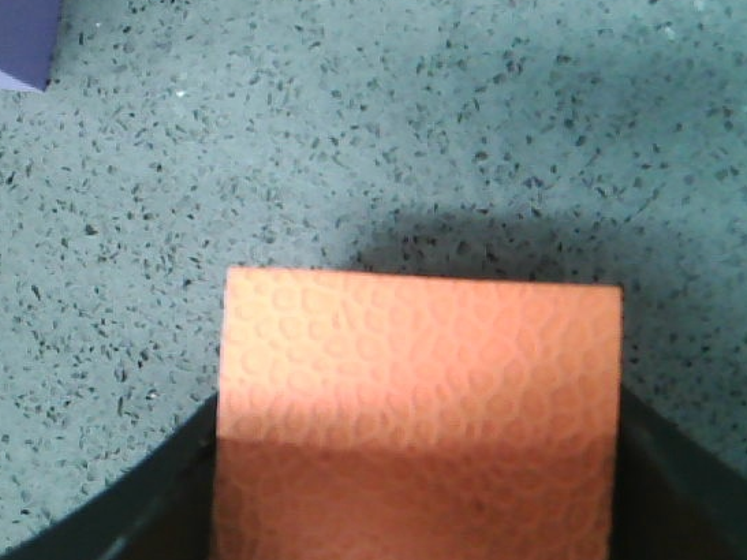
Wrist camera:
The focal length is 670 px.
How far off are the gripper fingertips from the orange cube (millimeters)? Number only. 27
